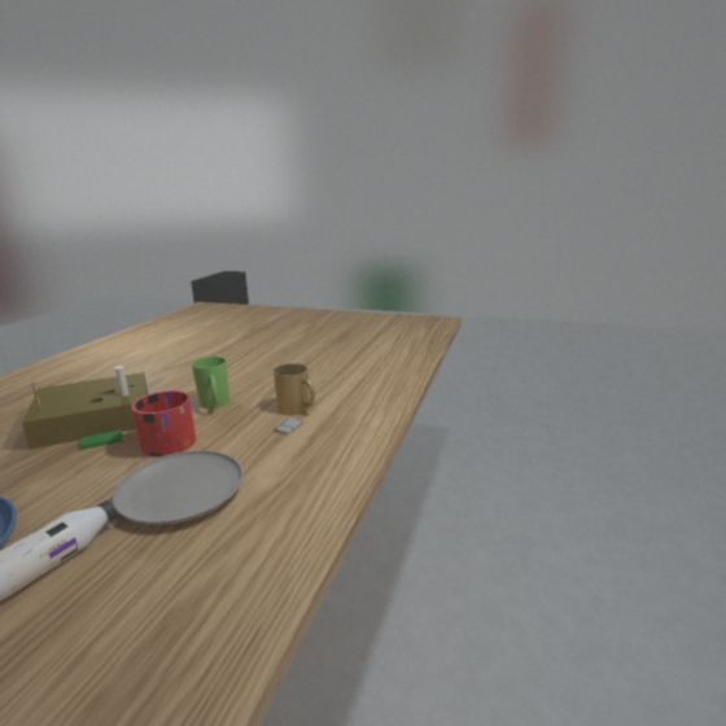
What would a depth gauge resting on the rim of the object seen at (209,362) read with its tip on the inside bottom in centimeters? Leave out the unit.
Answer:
9.4
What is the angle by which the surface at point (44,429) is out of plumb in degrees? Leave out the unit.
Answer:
0
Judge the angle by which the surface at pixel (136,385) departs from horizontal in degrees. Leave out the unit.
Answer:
0
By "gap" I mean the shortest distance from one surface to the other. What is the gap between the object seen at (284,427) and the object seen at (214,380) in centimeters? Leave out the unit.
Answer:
14.8
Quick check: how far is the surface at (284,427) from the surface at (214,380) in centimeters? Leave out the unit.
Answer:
18.1
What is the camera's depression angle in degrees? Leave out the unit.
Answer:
20
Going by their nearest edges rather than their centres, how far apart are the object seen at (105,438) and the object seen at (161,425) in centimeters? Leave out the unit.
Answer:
4.3
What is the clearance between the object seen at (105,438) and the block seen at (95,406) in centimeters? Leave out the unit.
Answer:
1.0
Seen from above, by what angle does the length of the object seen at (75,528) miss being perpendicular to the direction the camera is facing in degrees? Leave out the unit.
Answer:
60
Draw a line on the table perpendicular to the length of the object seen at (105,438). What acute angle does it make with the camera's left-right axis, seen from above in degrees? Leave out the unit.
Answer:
66
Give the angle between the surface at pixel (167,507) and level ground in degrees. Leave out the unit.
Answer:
0
